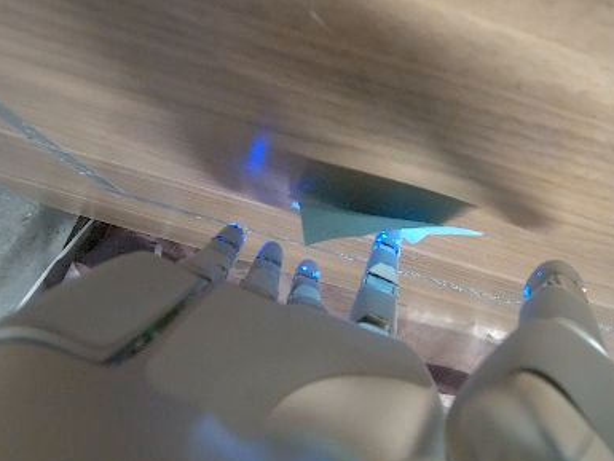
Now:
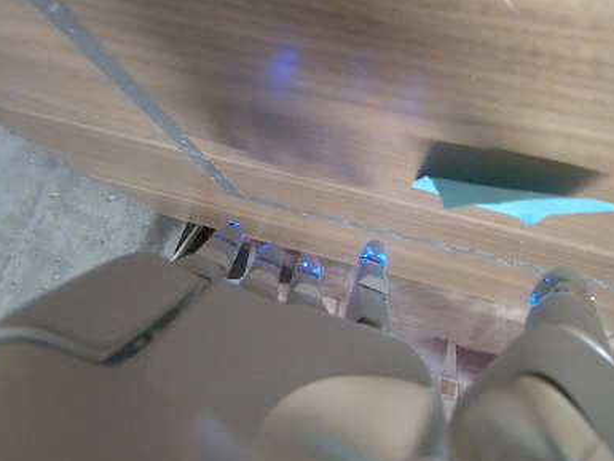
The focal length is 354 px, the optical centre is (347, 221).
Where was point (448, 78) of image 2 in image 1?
[288, 95]
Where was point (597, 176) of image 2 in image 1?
[464, 206]
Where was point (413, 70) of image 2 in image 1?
[248, 82]
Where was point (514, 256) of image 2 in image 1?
[411, 268]
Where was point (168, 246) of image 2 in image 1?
[57, 241]
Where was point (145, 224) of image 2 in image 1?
[26, 216]
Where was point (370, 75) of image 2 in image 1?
[204, 81]
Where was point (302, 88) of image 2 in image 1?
[135, 86]
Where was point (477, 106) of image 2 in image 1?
[327, 126]
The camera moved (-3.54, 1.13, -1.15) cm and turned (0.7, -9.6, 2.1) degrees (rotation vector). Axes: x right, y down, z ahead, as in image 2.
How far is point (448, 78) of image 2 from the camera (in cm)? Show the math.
Match in image 1: (288, 95)
Lens distortion: small, but non-square pixels can throw off triangulation
Estimated depth ≈ 12.0 cm
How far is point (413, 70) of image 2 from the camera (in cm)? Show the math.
Match in image 1: (248, 82)
Lens distortion: small, but non-square pixels can throw off triangulation
Estimated depth ≈ 12.1 cm
